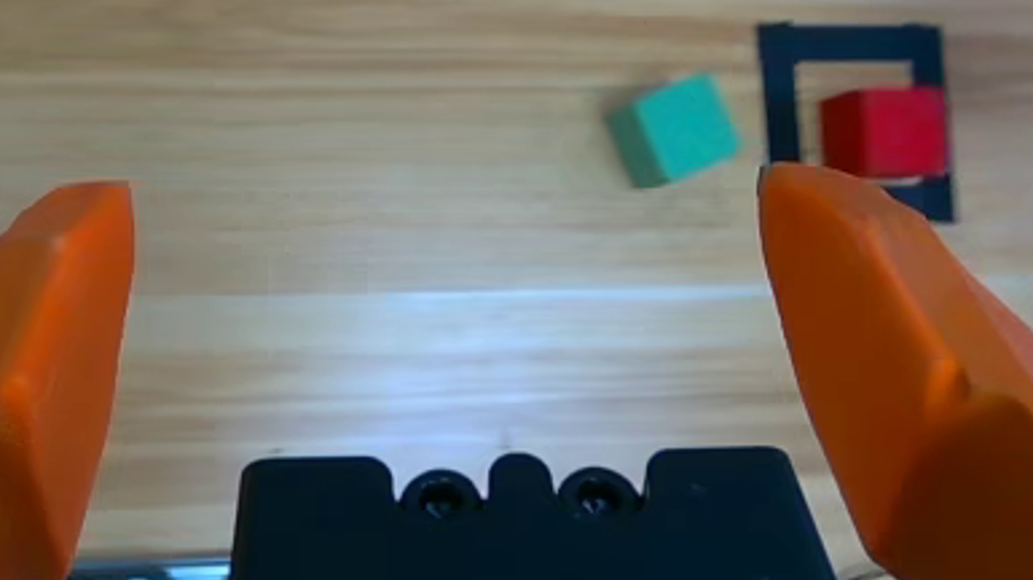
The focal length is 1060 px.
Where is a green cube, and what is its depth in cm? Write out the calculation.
Location: (677, 127)
Opposite edges: (617, 152), (728, 110)
Size in pixels = √((728 − 617)² + (152 − 110)²) = 119 px
True size ≈ 5.4 cm
Depth = focal length × true size ÷ size in pixels = 1060 × 5.4 ÷ 119 = 48.1 cm
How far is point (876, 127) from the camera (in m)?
0.48
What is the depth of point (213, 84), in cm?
48.9
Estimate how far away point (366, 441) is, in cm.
47.7
